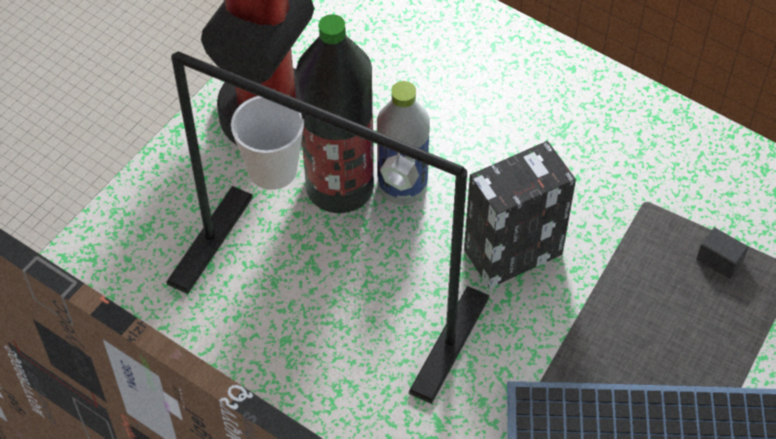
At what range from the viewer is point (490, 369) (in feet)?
5.788

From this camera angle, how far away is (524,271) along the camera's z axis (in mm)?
1836

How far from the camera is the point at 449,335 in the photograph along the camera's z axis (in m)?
1.748

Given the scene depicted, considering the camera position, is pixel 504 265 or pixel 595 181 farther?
pixel 595 181

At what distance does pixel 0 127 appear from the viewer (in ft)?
9.080

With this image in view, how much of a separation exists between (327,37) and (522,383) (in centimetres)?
46.1

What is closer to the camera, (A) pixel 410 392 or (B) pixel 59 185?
(A) pixel 410 392

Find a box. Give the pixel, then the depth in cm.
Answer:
(518,213), 171.2 cm

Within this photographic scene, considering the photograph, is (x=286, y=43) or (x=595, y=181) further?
(x=595, y=181)

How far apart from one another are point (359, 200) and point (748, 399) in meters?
0.531

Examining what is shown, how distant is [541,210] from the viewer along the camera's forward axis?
68.28 inches

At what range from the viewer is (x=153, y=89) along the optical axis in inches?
110.92

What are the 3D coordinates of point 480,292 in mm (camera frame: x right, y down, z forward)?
(113, 88, 1809)

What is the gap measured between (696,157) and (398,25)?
1.467 feet

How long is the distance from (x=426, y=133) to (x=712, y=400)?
459 millimetres

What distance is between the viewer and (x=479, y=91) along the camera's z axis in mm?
1996

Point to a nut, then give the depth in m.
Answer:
[399, 172], 1.505 m

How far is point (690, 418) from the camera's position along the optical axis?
67.33 inches

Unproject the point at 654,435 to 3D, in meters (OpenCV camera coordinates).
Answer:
(0.303, 0.246, 1.698)
